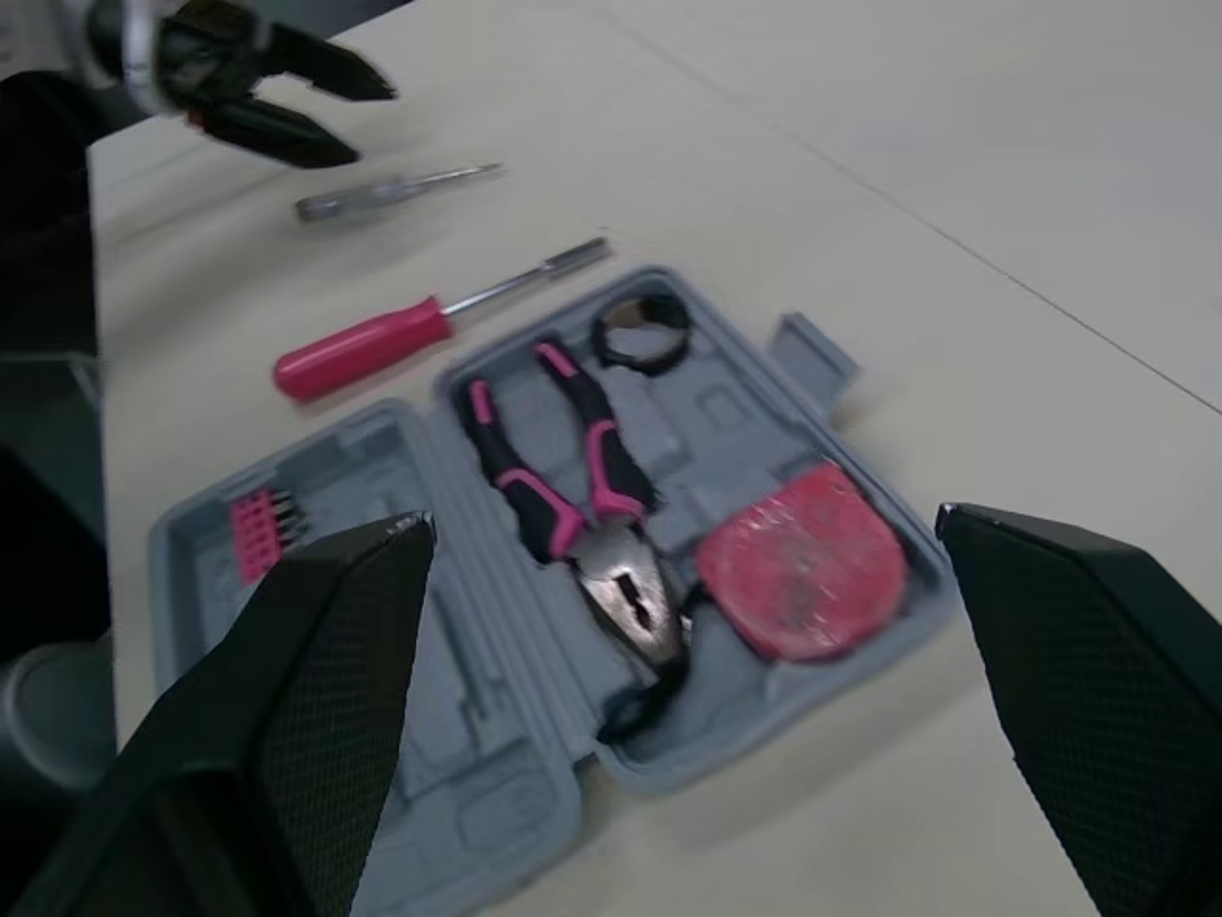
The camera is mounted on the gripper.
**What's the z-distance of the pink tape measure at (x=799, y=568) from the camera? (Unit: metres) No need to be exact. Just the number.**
0.23

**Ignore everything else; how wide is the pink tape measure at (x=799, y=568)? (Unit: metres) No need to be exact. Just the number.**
0.06

